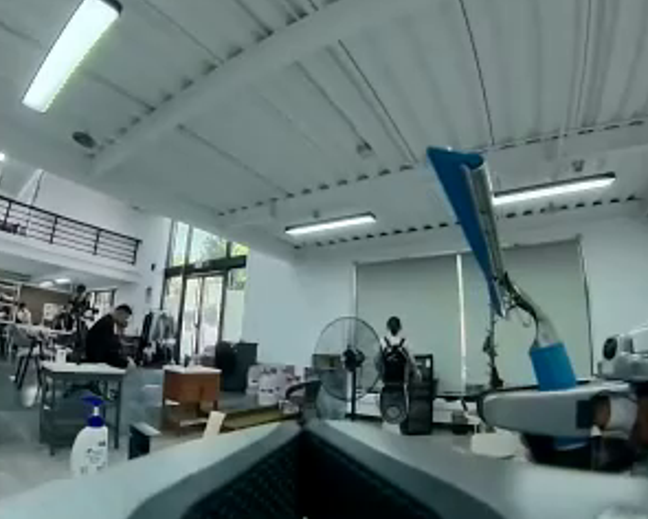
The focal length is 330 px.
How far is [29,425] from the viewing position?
7.172 feet

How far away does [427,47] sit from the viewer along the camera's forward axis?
1.808 meters

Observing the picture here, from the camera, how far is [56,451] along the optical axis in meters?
2.056

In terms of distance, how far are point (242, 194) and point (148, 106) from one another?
5.483 ft

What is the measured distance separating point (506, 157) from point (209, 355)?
4.549 meters

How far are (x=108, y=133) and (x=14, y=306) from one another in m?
4.235

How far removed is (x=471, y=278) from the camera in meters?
4.642

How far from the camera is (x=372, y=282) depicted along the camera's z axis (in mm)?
5138

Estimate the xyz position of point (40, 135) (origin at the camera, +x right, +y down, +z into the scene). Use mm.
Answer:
(-2680, -1219, 2423)

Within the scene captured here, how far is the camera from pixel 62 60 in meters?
1.362

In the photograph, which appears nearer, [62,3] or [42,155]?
[62,3]

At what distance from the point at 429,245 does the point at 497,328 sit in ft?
4.907

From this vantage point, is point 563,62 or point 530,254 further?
point 530,254

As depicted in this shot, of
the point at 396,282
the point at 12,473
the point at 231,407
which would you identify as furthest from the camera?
the point at 396,282

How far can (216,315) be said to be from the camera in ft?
15.602

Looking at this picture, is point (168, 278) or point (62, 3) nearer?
point (62, 3)

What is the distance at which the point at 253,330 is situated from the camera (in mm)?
5098

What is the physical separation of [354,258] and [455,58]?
338.5 centimetres

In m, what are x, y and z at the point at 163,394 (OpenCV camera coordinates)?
(-1.813, 1.555, 3.358)

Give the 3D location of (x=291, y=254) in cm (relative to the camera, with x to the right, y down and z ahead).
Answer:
(-49.2, -8.4, 495.5)

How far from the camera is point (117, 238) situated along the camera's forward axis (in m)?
4.757

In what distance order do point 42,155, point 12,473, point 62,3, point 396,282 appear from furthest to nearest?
point 396,282, point 42,155, point 12,473, point 62,3

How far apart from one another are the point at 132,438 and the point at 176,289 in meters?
4.682
